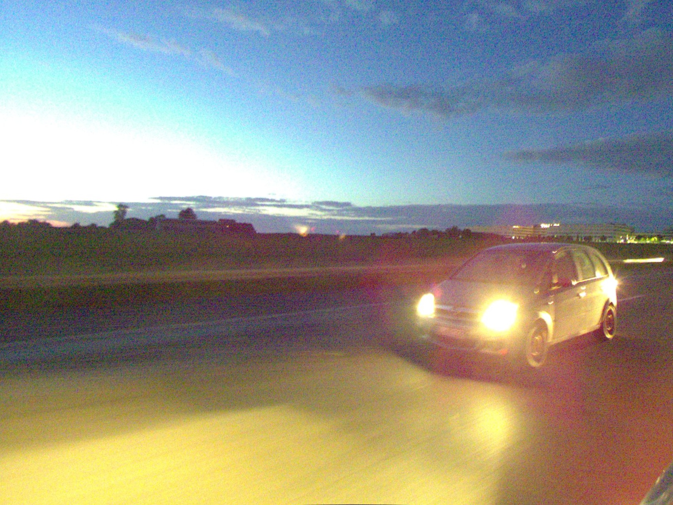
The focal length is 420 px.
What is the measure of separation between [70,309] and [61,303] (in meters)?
0.75

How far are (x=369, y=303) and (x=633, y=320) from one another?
6110mm

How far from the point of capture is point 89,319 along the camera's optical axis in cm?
901

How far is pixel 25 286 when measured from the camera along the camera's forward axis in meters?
10.5

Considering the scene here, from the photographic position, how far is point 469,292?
5.86 m

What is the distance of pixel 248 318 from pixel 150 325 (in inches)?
74.0

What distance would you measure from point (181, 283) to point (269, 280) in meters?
2.93

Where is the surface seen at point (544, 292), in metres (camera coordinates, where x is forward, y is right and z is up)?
(5.40, 2.76, -0.51)

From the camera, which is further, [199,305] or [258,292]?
[258,292]

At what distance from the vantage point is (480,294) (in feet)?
18.6

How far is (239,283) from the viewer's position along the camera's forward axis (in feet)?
45.8

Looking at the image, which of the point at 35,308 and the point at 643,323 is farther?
the point at 35,308

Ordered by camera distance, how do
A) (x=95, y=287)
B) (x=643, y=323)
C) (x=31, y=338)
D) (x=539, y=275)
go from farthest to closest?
(x=95, y=287)
(x=643, y=323)
(x=31, y=338)
(x=539, y=275)

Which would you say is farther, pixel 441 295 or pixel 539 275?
pixel 441 295

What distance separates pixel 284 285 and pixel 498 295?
33.3ft

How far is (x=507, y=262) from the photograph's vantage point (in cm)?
729

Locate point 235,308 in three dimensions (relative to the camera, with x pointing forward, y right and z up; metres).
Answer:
(10.62, -2.52, -1.35)

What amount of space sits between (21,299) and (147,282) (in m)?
2.81

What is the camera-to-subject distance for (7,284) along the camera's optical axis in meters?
10.4

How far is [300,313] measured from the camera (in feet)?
32.2

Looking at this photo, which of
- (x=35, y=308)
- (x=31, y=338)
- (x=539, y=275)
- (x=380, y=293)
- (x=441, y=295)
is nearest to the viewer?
(x=539, y=275)

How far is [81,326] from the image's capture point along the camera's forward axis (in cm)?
833

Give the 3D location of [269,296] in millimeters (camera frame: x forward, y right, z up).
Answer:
(13085, -2063, -1310)
